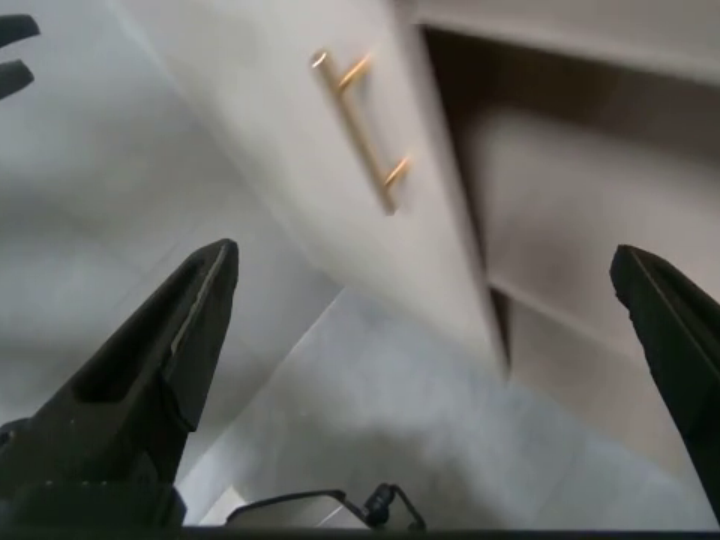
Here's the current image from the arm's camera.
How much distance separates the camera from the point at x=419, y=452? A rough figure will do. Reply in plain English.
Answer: The point at x=419, y=452 sits about 33 inches away.
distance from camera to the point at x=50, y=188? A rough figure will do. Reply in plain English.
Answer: 25 inches or so.
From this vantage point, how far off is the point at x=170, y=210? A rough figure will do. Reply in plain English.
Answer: The depth is 29 inches.
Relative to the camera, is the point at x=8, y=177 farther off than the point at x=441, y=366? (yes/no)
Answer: No.
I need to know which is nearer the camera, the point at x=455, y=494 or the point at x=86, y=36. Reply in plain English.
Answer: The point at x=86, y=36.
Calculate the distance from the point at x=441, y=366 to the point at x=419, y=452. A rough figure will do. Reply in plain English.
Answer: Estimated: 6 inches.
